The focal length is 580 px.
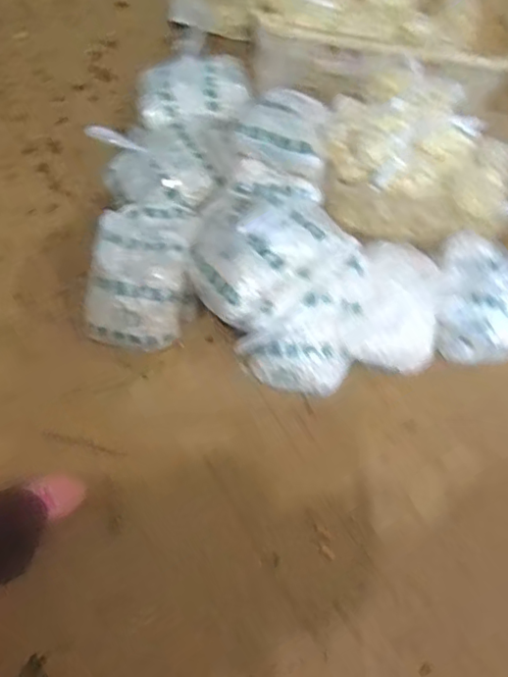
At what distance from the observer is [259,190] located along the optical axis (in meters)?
1.365

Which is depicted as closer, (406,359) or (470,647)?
(470,647)

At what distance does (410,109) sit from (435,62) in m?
0.113

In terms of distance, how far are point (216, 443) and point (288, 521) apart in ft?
0.757

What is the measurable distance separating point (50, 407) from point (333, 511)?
2.160ft

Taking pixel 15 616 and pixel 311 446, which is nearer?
pixel 15 616

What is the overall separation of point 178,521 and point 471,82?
1202mm

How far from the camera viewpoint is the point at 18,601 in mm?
1087

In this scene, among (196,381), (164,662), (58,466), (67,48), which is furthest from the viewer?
(67,48)

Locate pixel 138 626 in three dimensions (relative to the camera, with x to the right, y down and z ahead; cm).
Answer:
(-22.4, 56.0, 109.1)

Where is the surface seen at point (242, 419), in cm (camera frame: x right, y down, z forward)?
(-2.6, 18.6, 130.1)

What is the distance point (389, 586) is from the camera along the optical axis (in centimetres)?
119.1

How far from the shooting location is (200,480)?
4.038ft

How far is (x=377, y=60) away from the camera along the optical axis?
1409mm

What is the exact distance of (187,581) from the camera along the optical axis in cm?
114.0

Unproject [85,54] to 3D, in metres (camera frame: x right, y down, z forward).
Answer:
(-0.503, -0.844, 1.791)

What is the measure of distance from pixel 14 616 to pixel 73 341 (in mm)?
584

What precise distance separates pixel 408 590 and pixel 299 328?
1.981ft

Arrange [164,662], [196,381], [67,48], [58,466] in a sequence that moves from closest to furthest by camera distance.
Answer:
[164,662], [58,466], [196,381], [67,48]

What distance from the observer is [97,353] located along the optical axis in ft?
4.340

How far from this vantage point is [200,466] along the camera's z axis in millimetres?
1244

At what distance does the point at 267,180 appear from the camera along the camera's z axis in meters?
1.350
